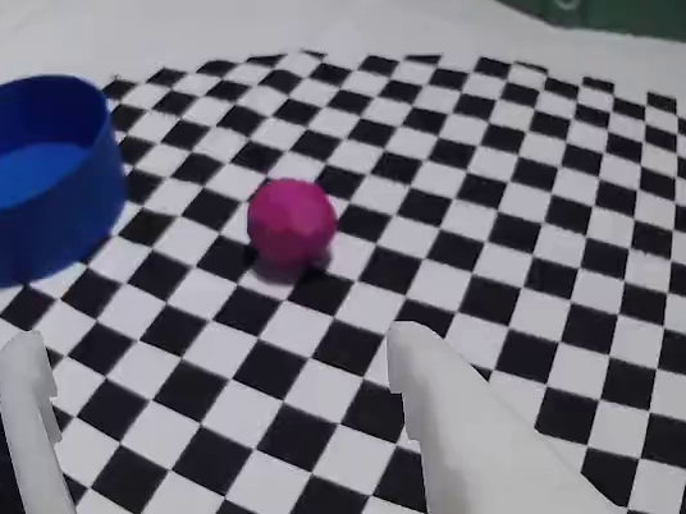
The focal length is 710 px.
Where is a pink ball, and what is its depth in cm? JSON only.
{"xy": [293, 220], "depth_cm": 25.1}
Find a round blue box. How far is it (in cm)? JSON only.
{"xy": [17, 175], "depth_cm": 31.6}
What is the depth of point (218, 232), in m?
0.286
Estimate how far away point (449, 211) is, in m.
0.294
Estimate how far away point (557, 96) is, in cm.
35.6
